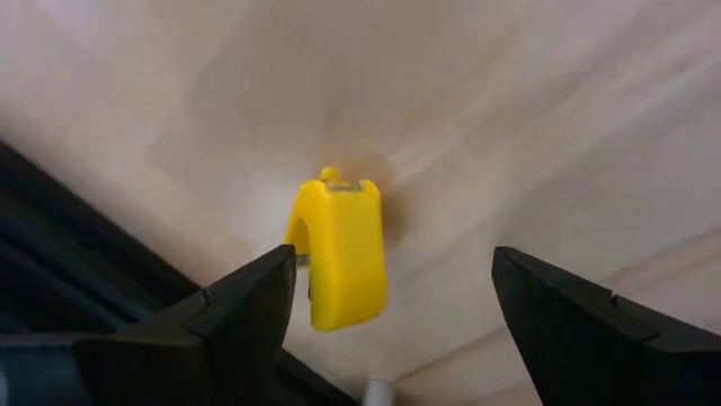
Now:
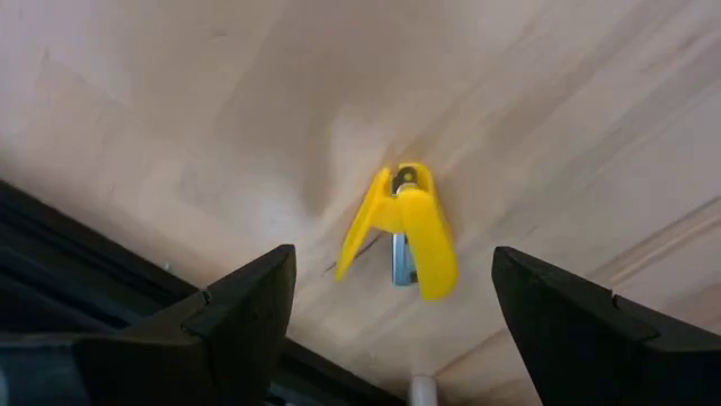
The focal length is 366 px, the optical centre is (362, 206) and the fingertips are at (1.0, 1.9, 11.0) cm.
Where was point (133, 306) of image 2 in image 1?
[100, 272]
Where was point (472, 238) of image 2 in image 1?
[439, 246]
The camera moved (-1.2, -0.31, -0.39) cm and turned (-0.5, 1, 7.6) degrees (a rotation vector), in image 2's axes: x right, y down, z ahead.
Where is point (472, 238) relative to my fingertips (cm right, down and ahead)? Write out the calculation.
Same point in image 1: (439, 246)
Lens distortion: small
With the camera's turn undone = (439, 246) rotated by (0.5, -1, -7.6) degrees = (437, 233)
Shift in x = 437 − 472 = -35 px
Pixels from centre = 437 − 362 = 75 px
Depth = (focal length × move right − pixels from centre × move ahead) / shift = (366 × (-1.2) − 75 × (-0.39)) / (-35) = (-439.2 − (-29.25)) / (-35) = -409.95 / (-35) = 11.7 cm
Right of the camera = (x − centre x) × depth / focal length = (472 − 362) × 11.7 / 366 = 3.5 cm
Down from the camera = (y − centre y) × depth / focal length = (238 − 206) × 11.7 / 366 = 1.0 cm
Offset = (right, down, depth) − fingertips = (3.5, 1.0, 11.7) − (1.0, 1.9, 11.0) = (2.5, -0.9, 0.7) cm
Between the fingers? maybe
